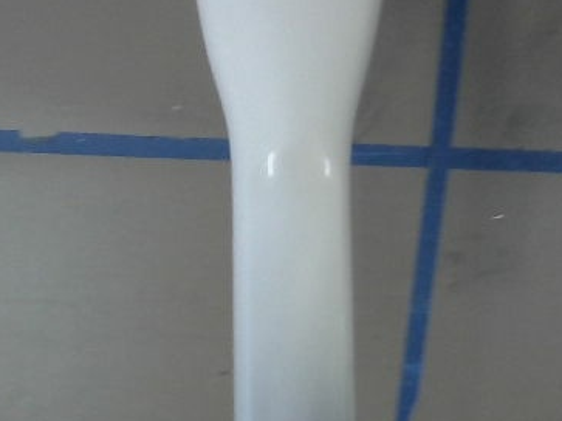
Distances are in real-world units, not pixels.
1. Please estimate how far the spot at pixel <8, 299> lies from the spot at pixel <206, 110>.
13.0 cm.
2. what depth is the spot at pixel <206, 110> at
32.1 cm.
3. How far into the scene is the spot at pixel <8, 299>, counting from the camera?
33.2 cm.
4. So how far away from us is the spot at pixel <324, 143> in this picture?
13.7 cm.
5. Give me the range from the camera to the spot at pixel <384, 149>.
33.2 cm.
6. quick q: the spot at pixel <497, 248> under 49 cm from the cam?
Yes.
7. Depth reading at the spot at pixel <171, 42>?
31.3 cm.
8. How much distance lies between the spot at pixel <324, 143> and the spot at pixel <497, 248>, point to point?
23.2 cm.
